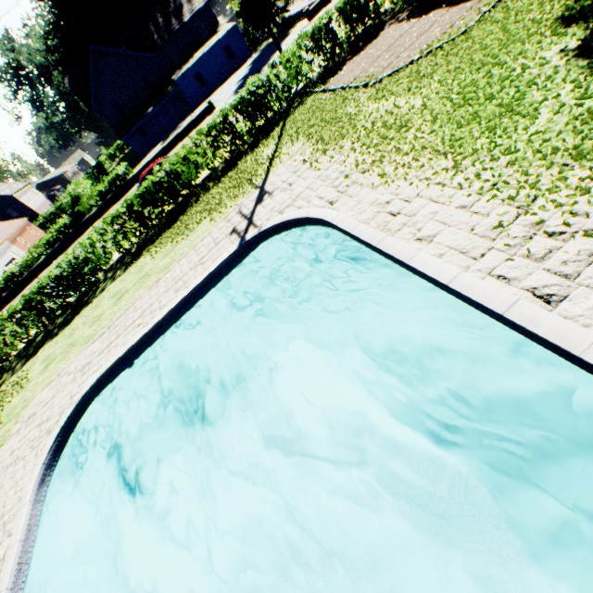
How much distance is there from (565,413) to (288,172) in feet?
30.2

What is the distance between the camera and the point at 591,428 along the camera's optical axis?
13.7 feet

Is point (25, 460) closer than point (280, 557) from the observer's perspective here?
No

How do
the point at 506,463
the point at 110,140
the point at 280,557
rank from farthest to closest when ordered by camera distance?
the point at 110,140 → the point at 280,557 → the point at 506,463

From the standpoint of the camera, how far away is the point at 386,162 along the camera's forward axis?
7129mm

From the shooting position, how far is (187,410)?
1045cm

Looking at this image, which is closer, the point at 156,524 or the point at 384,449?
the point at 384,449

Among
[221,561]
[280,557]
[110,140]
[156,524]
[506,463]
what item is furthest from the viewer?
[110,140]

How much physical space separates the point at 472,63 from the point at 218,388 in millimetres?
11938

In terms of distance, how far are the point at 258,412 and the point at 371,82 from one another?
11564mm

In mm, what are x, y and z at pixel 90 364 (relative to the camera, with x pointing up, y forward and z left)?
(-2236, 9734, 6768)

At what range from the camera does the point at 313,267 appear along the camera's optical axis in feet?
31.6

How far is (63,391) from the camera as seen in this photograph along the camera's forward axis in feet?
31.7

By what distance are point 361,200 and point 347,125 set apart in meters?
4.36

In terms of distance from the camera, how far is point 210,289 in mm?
9102

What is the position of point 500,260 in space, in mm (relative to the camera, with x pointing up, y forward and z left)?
(501, 4164, -2869)

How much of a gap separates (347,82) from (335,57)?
4213mm

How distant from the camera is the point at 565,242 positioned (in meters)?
3.83

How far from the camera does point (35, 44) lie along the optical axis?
5862 cm

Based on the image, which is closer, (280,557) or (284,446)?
(280,557)

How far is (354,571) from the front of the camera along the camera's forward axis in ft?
17.0

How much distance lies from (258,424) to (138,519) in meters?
4.67

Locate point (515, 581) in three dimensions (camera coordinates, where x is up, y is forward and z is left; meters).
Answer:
(-3.96, 4.12, -3.05)
